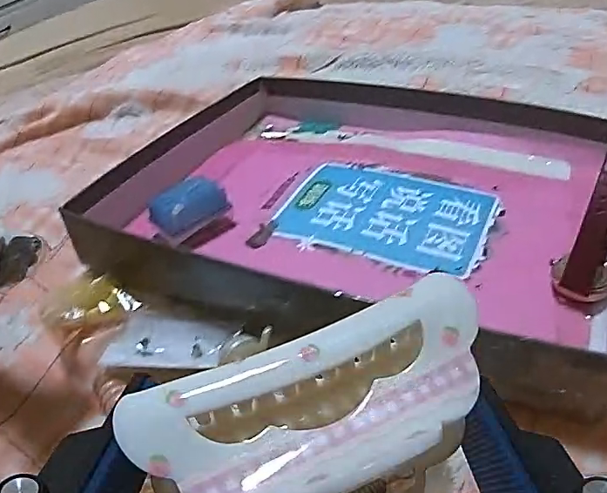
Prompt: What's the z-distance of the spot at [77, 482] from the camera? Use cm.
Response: Maybe 7.7 cm.

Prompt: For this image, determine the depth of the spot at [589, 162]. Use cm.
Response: Maybe 33.3 cm.

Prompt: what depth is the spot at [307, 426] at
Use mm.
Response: 91 mm from the camera.

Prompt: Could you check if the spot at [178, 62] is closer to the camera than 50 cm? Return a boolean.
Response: False

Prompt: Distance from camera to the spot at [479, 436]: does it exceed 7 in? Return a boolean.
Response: False

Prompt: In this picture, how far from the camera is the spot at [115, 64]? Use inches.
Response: That's 28.0 in.

